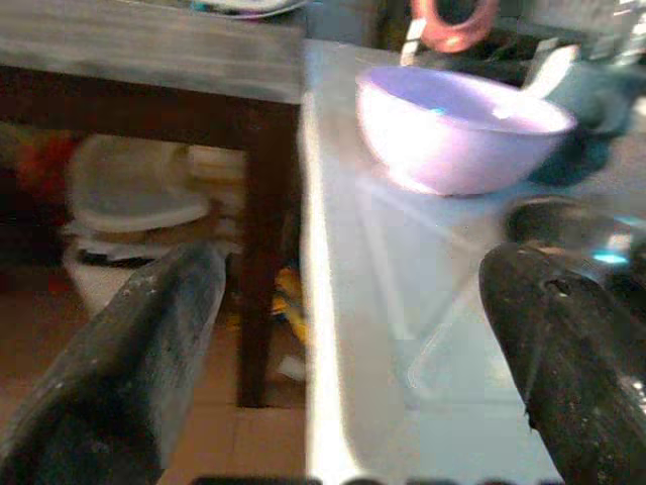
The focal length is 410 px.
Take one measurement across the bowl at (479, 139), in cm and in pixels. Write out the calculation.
Physical span: about 12.4 cm
Endpoints: (359, 117), (549, 152)
Span in pixels = sqrt((549 - 359)^2 + (152 - 117)^2) = 193 px
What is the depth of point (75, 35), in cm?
47.4
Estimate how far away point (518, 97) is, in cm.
31.8
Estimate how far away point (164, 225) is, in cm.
87.5
